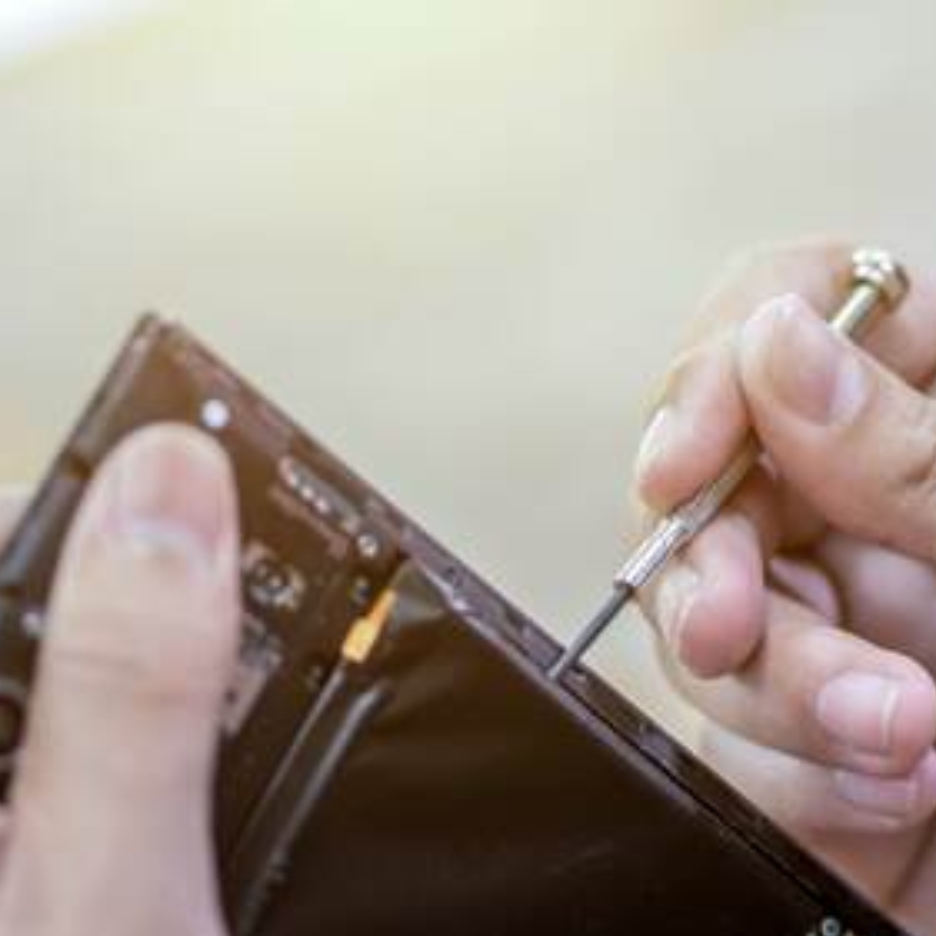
Prompt: How far off is the disassembled smartphone at x=481, y=907 from whoever took this picture in cm?
Response: around 50.3 centimeters

